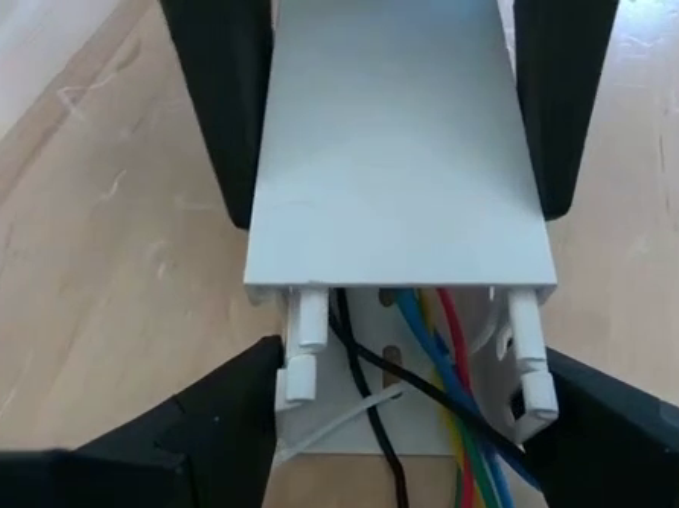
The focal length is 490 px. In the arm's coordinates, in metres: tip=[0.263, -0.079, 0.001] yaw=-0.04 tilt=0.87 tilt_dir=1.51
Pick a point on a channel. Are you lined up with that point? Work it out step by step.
Channel: pixel (395, 145)
Going straight down, the gripper lands at: (383, 365)
Gap right in the image ≈ -0.001 m
Gap up in the image ≈ 0.028 m
Image right, in the arm's axes = (cos(yaw), sin(yaw)) = (cos(-0.04), sin(-0.04)) = (0.999, -0.040)
Image up, in the arm's axes = (-sin(yaw), cos(yaw)) = (0.040, 0.999)
Move = gap right × image right + gap up × image up = -0.001 × (0.999, -0.040) + 0.028 × (0.040, 0.999) = (0.000, 0.028) m
New position = tip + move = (0.263, -0.079) + (0.000, 0.028) = (0.263, -0.051) m
Length of the move = √(0.000² + 0.028²) = 0.028 m
Lined up (within 0.02 m)? 0.028 ≥ 0.02, so no
